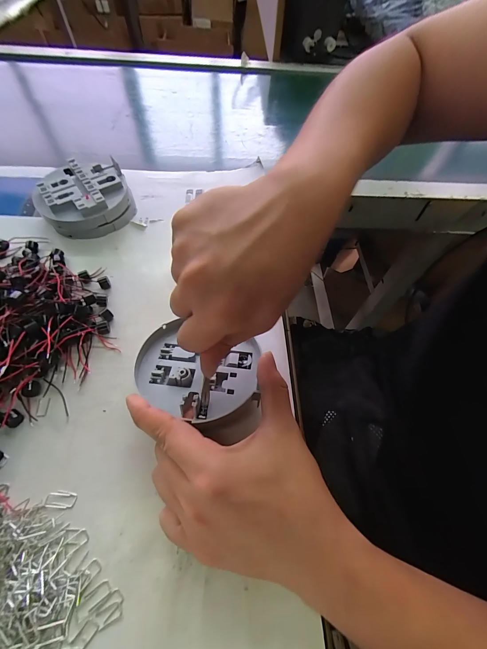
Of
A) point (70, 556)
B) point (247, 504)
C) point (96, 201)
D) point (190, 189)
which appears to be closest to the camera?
point (247, 504)

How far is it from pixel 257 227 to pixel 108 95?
30.14 inches

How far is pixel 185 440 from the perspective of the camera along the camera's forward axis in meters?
0.173

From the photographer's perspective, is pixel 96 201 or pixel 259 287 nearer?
pixel 259 287

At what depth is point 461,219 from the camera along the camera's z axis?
0.445 metres

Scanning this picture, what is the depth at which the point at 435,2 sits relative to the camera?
59.3cm

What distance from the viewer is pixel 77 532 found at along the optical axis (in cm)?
19.4

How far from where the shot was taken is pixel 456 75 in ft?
0.736

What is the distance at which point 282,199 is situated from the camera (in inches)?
6.51

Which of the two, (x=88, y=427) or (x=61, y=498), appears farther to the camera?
(x=88, y=427)

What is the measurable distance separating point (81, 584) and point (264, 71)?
0.869 meters

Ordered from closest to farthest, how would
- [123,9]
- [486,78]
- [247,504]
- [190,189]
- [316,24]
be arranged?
[247,504] → [486,78] → [190,189] → [316,24] → [123,9]

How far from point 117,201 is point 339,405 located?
1.206ft

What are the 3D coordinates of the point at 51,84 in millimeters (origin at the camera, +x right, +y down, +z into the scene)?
(-451, -563, 654)

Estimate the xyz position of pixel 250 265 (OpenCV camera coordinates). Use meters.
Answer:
(0.004, -0.034, 0.160)

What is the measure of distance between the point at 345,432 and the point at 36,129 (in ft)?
3.705

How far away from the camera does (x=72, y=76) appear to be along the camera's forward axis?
61.8 centimetres

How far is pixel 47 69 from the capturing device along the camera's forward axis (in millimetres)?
612

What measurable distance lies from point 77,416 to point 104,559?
103 millimetres

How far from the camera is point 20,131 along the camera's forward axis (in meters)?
0.832

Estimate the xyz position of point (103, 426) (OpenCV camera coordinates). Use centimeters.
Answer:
(-11.6, 8.4, 23.0)

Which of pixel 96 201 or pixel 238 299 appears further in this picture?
pixel 96 201

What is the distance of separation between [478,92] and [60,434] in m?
0.436
